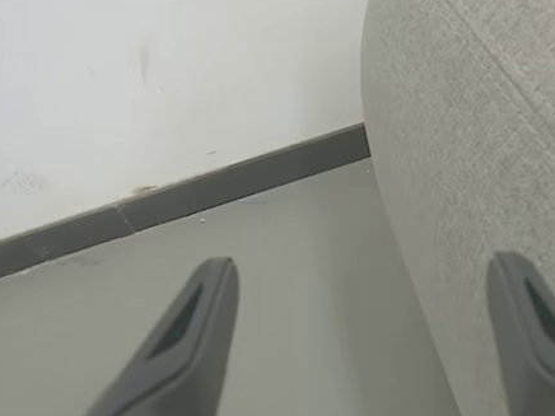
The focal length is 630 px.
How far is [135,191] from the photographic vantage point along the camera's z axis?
0.730m

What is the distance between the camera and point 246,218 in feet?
2.335

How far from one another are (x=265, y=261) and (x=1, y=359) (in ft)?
0.961

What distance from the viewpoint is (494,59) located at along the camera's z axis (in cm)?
21.3

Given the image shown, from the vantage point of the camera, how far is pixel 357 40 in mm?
642

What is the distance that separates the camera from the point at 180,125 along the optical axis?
68.2cm

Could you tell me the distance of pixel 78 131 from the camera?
0.673 meters

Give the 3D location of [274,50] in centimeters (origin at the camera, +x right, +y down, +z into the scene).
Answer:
(0.0, -15.4, 64.0)

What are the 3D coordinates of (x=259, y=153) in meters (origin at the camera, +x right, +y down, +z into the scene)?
(-0.017, -0.060, 0.718)

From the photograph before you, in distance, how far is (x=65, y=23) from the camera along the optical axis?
60.1cm

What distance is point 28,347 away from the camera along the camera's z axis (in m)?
0.673

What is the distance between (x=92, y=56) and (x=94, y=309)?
10.11 inches

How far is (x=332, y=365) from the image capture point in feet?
1.776

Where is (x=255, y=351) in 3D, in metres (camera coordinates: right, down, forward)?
(-0.018, 0.132, 0.576)
